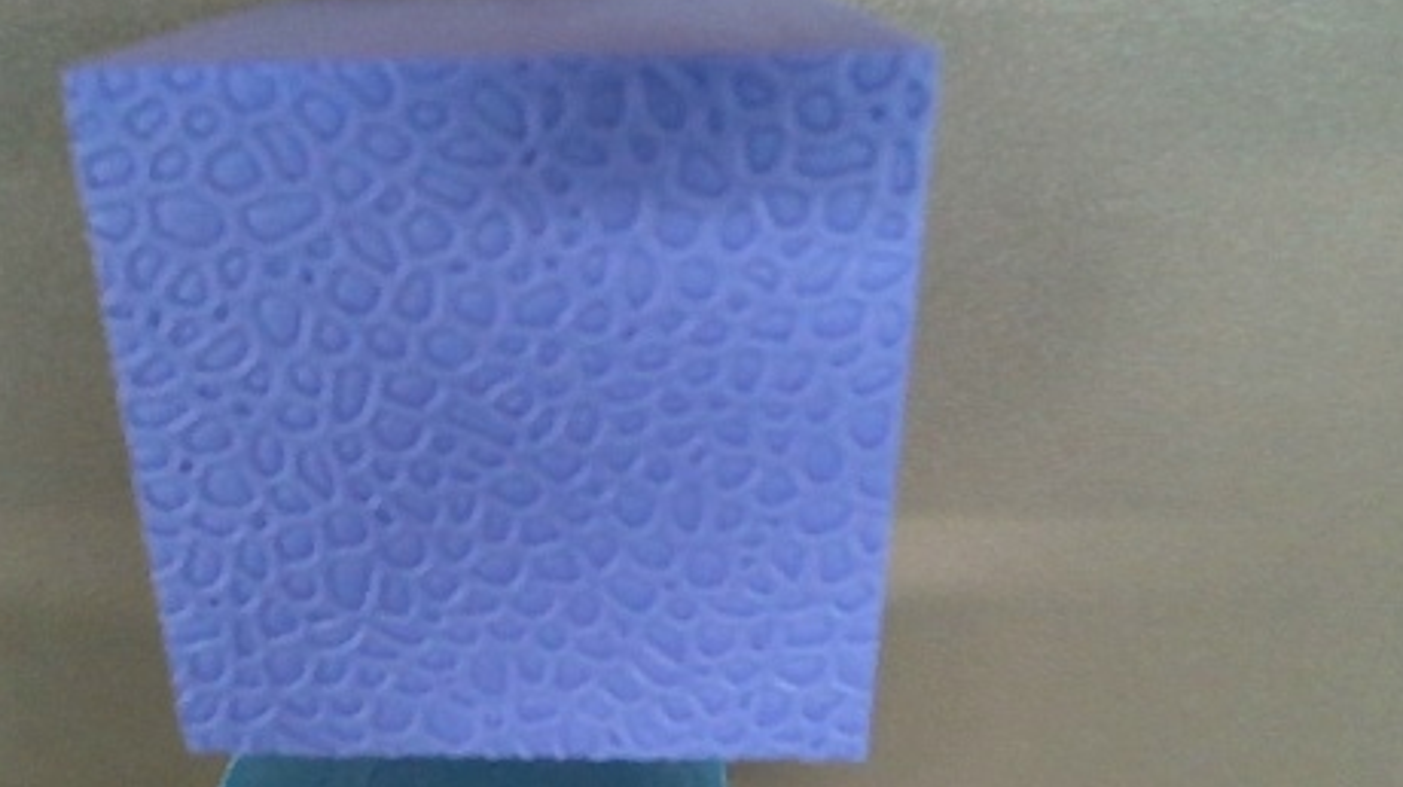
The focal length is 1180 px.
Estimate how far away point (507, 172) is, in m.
0.080
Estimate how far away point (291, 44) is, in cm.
9.0
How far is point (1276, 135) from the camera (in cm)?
13.7
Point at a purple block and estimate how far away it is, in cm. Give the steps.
Pixel: (510, 300)
Edge pixels: (117, 375), (904, 375)
Apparent span = 904 − 117 = 787 px
Physical span ≈ 5.8 cm
Distance = focal length × physical span / apparent span = 1180 × 5.8 / 787 = 8.7 cm
